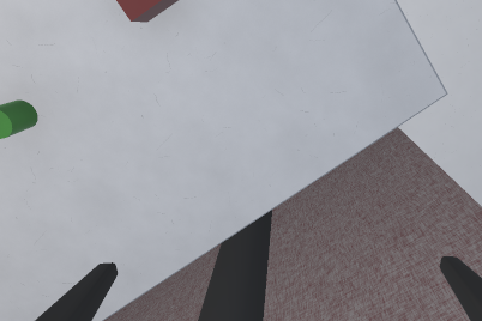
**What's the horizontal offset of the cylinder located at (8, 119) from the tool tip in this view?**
234 mm left

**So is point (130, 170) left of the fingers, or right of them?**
left

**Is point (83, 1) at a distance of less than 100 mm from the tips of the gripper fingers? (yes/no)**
no

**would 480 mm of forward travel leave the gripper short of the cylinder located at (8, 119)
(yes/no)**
no

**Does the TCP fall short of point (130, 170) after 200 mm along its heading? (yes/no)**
yes

